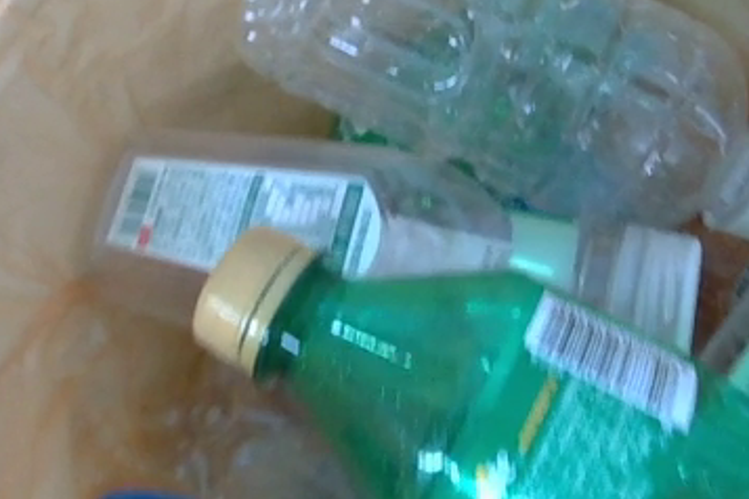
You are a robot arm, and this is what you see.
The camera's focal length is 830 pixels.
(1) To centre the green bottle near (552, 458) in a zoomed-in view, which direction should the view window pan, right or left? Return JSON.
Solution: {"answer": "right"}
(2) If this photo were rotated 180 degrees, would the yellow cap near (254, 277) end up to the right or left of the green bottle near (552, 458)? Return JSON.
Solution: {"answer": "right"}
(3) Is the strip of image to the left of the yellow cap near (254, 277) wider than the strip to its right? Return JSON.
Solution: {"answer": "no"}
